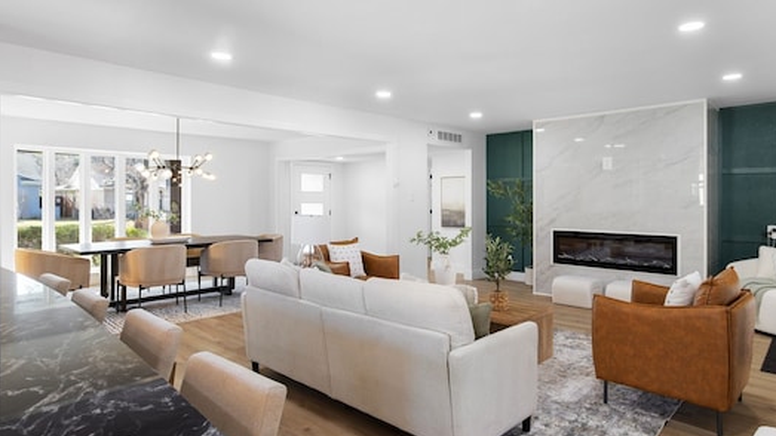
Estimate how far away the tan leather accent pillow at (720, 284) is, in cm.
296.3
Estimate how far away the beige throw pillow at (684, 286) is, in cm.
313.3
